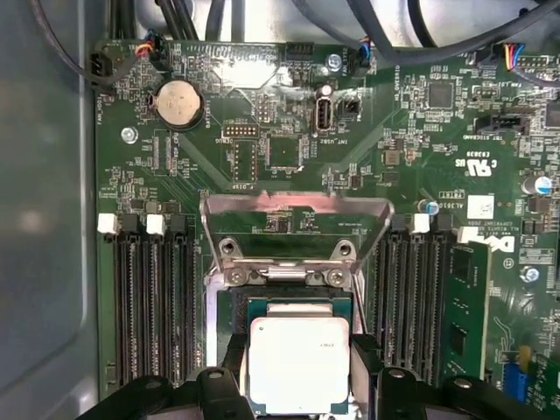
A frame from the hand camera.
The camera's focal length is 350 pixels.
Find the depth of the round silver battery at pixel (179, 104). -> roughly 15.8 centimetres
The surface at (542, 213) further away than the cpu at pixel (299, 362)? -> yes
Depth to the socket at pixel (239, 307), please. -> roughly 16.0 centimetres
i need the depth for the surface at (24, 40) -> roughly 11.9 centimetres
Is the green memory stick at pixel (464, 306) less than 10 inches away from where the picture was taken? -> yes
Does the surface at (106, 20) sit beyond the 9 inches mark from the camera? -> no
